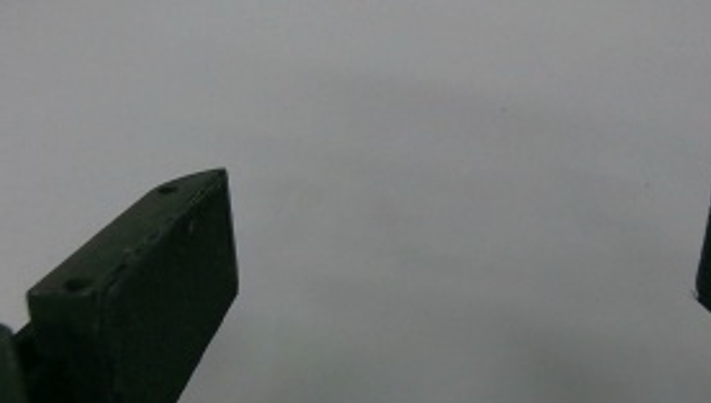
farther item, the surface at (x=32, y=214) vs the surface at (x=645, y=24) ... The surface at (x=645, y=24).
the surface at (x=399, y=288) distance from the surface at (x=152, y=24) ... 11.1 cm.
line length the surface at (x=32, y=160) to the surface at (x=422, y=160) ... 9.7 cm.
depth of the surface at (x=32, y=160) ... 14.6 cm.
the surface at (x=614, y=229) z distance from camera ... 14.0 cm.
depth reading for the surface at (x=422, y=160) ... 15.0 cm.
